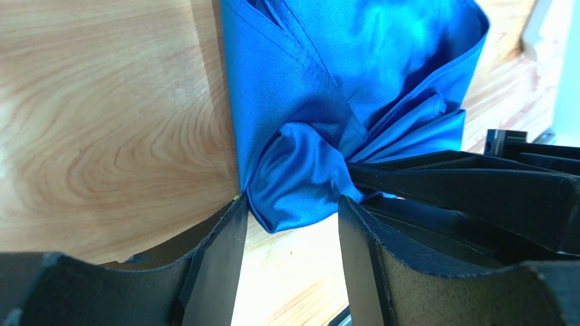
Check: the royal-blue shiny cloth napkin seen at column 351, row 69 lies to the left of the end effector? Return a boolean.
false
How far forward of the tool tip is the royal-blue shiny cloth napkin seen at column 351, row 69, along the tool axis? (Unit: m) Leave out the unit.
0.083
